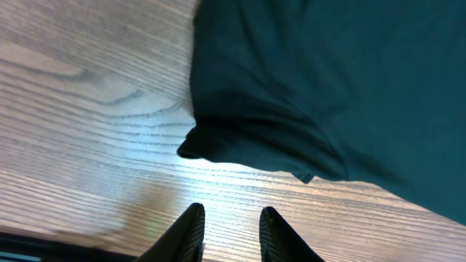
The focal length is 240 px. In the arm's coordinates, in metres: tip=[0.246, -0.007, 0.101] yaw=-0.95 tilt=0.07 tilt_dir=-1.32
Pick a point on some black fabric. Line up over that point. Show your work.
Black fabric: at (329, 77)
Spot straight below the gripper: (223, 109)
Error right in the picture ~ 0.084 m
Error up in the picture ~ 0.026 m
Picture right, in the arm's axes = (cos(yaw), sin(yaw)) = (cos(-0.95), sin(-0.95)) = (0.582, -0.813)
Picture up, in the arm's axes = (-sin(yaw), cos(yaw)) = (0.813, 0.582)
Move = error right * picture right + error up * picture up = 0.084 * (0.582, -0.813) + 0.026 * (0.813, 0.582) = (0.070, -0.053) m
New position = tip + move = (0.246, -0.007) + (0.070, -0.053) = (0.316, -0.060) m
Length of the move = sqrt(0.070**2 + (-0.053)**2) = 0.088 m
Already lined up (within 0.02 m)? 0.088 >= 0.02, so no
